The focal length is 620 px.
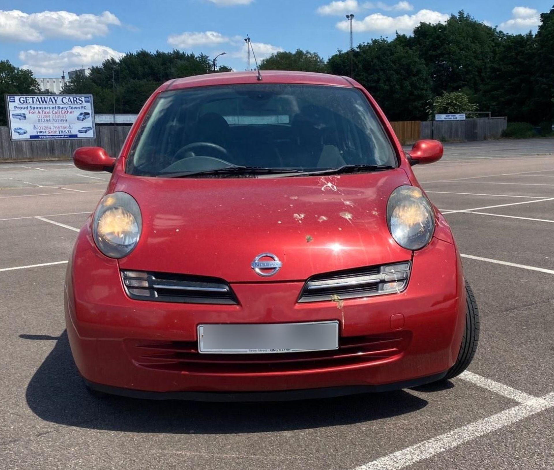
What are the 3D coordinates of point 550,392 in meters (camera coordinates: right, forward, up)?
(1.31, 2.97, -0.75)

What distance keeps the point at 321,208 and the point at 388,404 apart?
0.95 meters

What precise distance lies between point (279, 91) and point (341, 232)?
1.54 meters

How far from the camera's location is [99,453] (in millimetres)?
2447

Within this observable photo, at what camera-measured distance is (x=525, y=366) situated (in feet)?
10.8

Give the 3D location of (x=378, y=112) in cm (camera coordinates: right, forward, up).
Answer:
(62, 381, 75)

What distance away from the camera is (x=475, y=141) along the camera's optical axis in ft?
181

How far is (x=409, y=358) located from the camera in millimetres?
2529

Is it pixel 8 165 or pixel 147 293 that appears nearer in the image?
pixel 147 293

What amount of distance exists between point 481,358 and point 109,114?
6125 cm

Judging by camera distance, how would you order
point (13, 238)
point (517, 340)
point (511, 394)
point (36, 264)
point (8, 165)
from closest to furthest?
1. point (511, 394)
2. point (517, 340)
3. point (36, 264)
4. point (13, 238)
5. point (8, 165)

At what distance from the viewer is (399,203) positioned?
2.85m

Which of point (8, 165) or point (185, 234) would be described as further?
point (8, 165)

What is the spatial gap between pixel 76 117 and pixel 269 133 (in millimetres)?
36407

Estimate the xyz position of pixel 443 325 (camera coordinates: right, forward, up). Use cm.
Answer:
(68, 255, -37)

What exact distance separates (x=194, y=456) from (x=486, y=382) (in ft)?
5.03

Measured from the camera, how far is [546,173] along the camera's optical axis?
18000mm

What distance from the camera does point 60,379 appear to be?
3221 mm

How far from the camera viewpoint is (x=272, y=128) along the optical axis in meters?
3.59

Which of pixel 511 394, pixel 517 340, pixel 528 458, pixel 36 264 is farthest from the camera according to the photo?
pixel 36 264

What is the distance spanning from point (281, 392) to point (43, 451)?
97cm

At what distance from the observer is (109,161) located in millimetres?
3814
